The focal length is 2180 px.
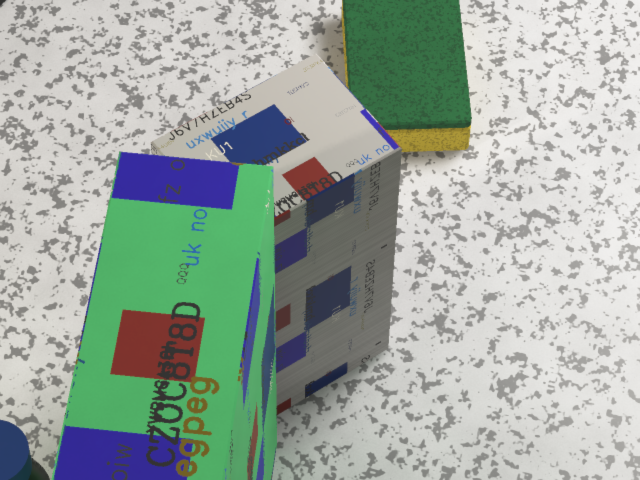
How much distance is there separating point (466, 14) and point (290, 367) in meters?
0.266

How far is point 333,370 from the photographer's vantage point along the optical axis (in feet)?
3.399

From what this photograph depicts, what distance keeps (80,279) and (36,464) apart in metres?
0.186

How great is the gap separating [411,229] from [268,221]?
0.258m

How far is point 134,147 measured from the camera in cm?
112.4

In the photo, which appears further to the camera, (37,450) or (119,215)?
(37,450)

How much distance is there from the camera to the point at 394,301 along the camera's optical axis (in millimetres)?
1072

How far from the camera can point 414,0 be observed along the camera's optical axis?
114.8cm

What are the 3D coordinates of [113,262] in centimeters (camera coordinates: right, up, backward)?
(-7.8, -0.8, -81.7)

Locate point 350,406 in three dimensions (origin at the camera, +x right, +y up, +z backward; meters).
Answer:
(0.015, -0.079, -1.038)

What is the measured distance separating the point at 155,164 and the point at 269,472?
20.6cm

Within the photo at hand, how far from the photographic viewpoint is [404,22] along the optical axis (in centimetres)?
114.0

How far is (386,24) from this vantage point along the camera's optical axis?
1.139 metres

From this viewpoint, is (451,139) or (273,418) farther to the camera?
(451,139)

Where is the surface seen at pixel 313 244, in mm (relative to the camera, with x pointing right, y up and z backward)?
(-3, -2, -936)

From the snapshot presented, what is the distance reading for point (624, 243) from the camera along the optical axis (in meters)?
1.093

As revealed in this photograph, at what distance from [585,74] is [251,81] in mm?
177

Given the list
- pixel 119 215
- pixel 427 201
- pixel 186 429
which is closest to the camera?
pixel 186 429

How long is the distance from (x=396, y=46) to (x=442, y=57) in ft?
0.081

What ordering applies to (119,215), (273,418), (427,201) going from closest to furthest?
(119,215) → (273,418) → (427,201)

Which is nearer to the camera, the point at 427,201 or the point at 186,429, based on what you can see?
the point at 186,429

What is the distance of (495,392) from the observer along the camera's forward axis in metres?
1.043

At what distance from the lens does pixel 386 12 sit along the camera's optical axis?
114.4cm
